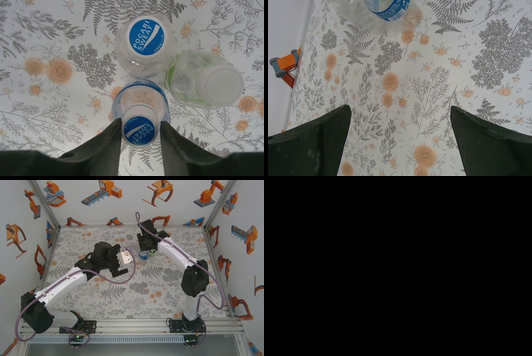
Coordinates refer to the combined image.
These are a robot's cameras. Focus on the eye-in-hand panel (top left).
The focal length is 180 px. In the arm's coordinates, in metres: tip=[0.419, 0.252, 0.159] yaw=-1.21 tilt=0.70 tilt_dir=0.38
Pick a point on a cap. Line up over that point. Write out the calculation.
Cap: pixel (138, 130)
Going straight down, the gripper lands at: (141, 123)
Gap right in the image: about -0.001 m
Gap up in the image: about -0.002 m
Image right, in the arm's axes = (cos(yaw), sin(yaw)) = (cos(-1.21), sin(-1.21)) = (0.353, -0.936)
Image up, in the arm's axes = (-sin(yaw), cos(yaw)) = (0.936, 0.353)
Move = gap right * image right + gap up * image up = -0.001 * (0.353, -0.936) + (-0.002) * (0.936, 0.353) = (-0.002, 0.000) m
Target = tip + move = (0.419, 0.252) + (-0.002, 0.000) = (0.417, 0.252) m
Length of the move = sqrt((-0.002)^2 + 0.000^2) = 0.002 m
Already lined up (within 0.02 m)? 0.002 < 0.02, so yes
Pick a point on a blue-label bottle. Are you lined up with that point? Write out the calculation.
Blue-label bottle: pixel (140, 98)
Going straight down, the gripper lands at: (141, 123)
Gap right in the image: about -0.001 m
Gap up in the image: about 0.019 m
Image right, in the arm's axes = (cos(yaw), sin(yaw)) = (cos(-1.21), sin(-1.21)) = (0.353, -0.936)
Image up, in the arm's axes = (-sin(yaw), cos(yaw)) = (0.936, 0.353)
Move = gap right * image right + gap up * image up = -0.001 * (0.353, -0.936) + 0.019 * (0.936, 0.353) = (0.017, 0.008) m
Target = tip + move = (0.419, 0.252) + (0.017, 0.008) = (0.436, 0.260) m
Length of the move = sqrt(0.017^2 + 0.008^2) = 0.019 m
Lined up (within 0.02 m)? 0.019 < 0.02, so yes
